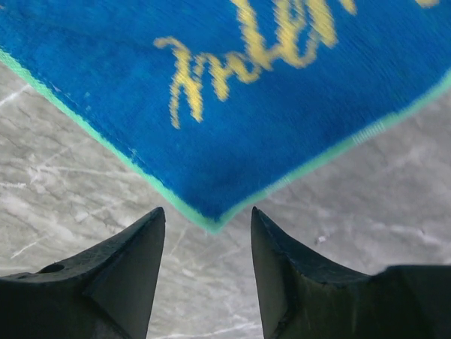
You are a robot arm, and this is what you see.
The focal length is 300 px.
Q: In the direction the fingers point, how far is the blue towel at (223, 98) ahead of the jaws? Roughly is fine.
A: Estimated 32 mm.
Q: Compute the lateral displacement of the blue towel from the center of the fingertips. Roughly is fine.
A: Maybe 8 mm right.
